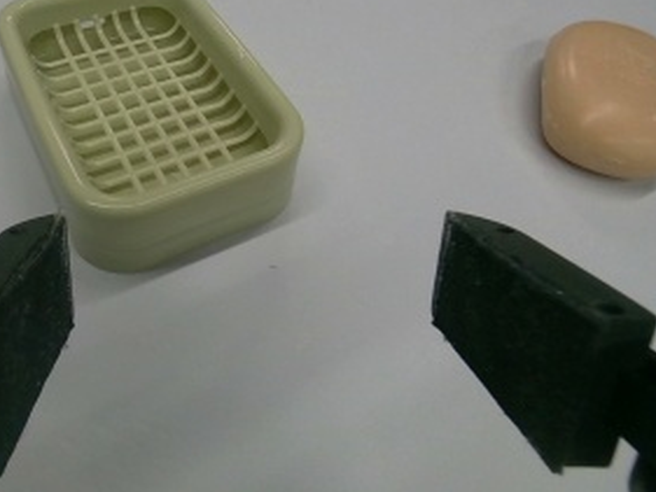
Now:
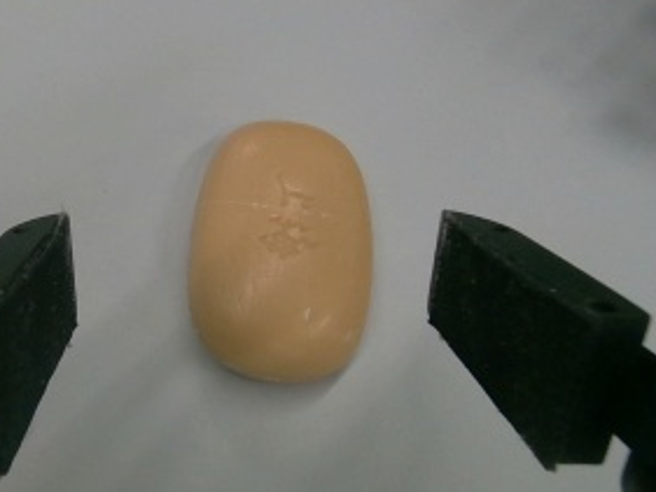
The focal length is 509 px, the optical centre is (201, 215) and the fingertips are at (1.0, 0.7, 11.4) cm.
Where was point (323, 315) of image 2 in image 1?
out of view
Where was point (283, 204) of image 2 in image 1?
[634, 57]
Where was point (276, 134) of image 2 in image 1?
[608, 26]
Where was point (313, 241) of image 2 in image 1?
out of view
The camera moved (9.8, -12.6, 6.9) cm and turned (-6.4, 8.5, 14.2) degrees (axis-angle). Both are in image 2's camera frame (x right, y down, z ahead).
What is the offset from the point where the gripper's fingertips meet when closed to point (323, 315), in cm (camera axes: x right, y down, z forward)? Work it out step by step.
Match in image 1: out of view, so can't triangulate
Depth ≈ 14.4 cm
Right of the camera = (x − centre x) × depth / focal length = (323 − 201) × 14.4 / 509 = 3.5 cm
Down from the camera = (y − centre y) × depth / focal length = (315 − 215) × 14.4 / 509 = 2.8 cm
From the fingertips = (right, down, depth) − fingertips = (3.5, 2.8, 14.4) − (1.0, 0.7, 11.4) = (2.5, 2.1, 3.0) cm
Between the fingers? no
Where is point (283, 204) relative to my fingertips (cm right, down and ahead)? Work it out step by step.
Match in image 1: (634, 57)
Lens distortion: small
With the camera's turn undone = (634, 57) rotated by (6.4, -8.5, -14.2) degrees = (482, -77)
Shift in y = -77 − 204 = -281 px
Pixels from centre = -77 − 215 = -292 px
Depth = (focal length × move down − pixels from centre × move ahead) / shift = (509 × (-12.6) − (-292) × 6.9) / (-281) = (-6413.4 − (-2014.8)) / (-281) = -4398.6 / (-281) = 15.7 cm
Right of the camera = (x − centre x) × depth / focal length = (283 − 201) × 15.7 / 509 = 2.5 cm
Down from the camera = (y − centre y) × depth / focal length = (204 − 215) × 15.7 / 509 = -0.3 cm
From the fingertips = (right, down, depth) − fingertips = (2.5, -0.3, 15.7) − (1.0, 0.7, 11.4) = (1.5, -1.0, 4.3) cm
Between the fingers? no
